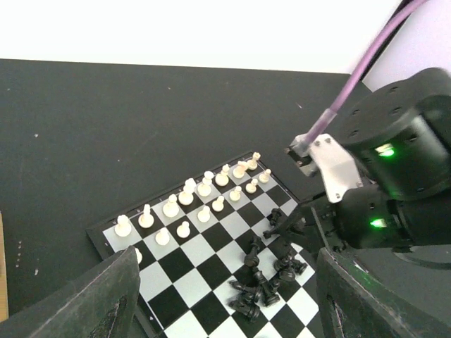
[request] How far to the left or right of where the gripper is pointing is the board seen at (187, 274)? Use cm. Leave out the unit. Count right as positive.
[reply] -4.8
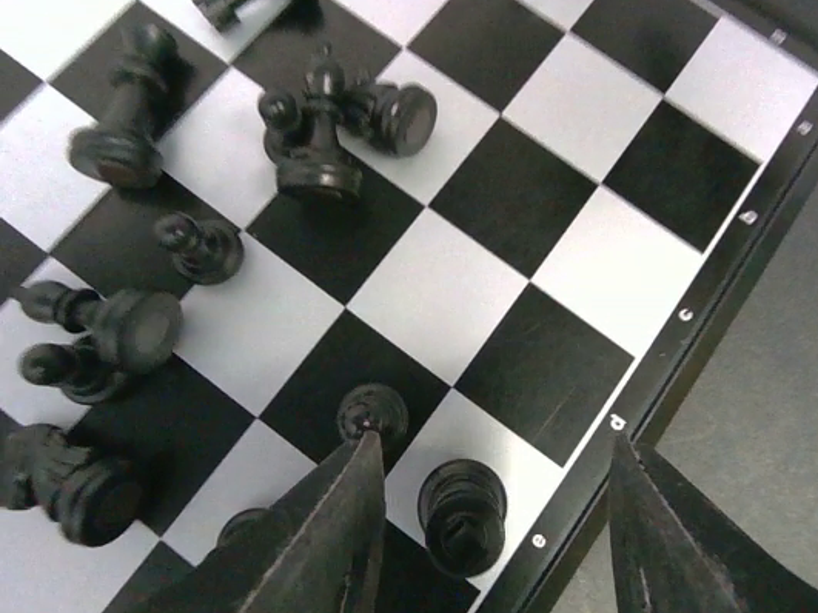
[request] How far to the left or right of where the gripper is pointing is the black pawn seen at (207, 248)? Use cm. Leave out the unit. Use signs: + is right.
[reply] -6.5
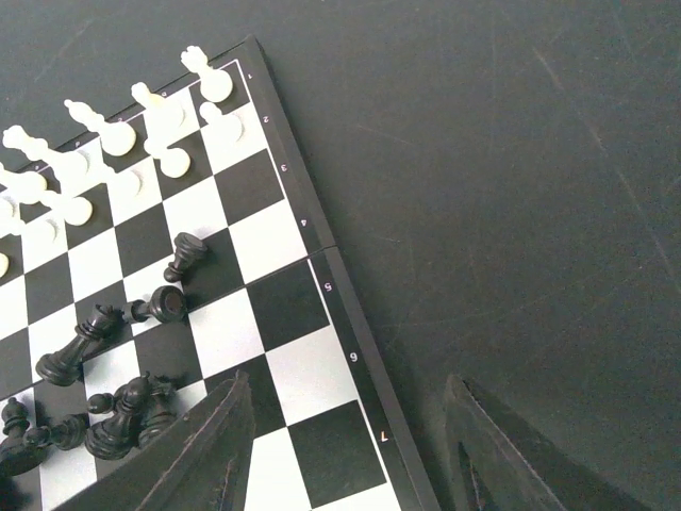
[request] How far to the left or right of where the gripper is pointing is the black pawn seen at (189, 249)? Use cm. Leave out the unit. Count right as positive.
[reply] -7.2
